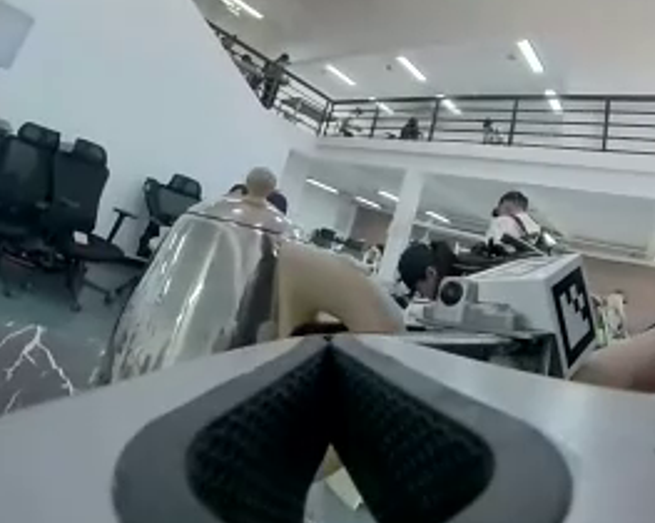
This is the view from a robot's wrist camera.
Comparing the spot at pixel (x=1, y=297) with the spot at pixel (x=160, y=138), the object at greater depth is the spot at pixel (x=160, y=138).
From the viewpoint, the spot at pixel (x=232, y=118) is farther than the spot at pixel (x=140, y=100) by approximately 3.0 feet.
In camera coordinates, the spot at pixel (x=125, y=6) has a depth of 9.9 feet.
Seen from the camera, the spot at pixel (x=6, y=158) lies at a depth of 7.3 feet.
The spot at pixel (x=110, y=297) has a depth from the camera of 10.0 feet.
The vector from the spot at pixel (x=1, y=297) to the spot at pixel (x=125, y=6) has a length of 10.0 feet.
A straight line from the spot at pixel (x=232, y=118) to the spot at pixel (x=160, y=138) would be 3.3 feet long.
